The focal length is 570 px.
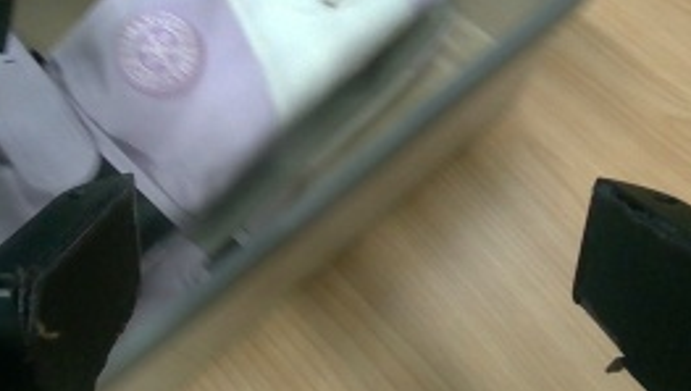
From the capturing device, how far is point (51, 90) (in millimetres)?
186

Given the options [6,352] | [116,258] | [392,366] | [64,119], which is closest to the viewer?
[6,352]

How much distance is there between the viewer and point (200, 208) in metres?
0.185

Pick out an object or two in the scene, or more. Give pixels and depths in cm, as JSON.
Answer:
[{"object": "white glove", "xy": [271, 14], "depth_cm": 20.1}]

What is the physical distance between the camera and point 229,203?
203mm

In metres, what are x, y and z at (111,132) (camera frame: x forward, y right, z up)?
(0.187, -0.079, 0.021)

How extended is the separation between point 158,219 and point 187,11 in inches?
2.95

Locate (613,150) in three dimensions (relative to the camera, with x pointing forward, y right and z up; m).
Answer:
(0.260, 0.117, 0.020)

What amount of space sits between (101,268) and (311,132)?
0.158 metres

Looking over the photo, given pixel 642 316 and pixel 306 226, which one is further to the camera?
pixel 306 226

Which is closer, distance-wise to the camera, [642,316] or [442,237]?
[642,316]

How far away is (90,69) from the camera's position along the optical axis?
0.633 ft

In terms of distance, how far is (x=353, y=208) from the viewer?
19.6 centimetres

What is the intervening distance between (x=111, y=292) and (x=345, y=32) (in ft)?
0.466

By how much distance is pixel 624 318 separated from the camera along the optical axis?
0.285ft

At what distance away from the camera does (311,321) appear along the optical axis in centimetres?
23.1

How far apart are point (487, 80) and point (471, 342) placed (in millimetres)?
103

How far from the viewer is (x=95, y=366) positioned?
0.077 meters
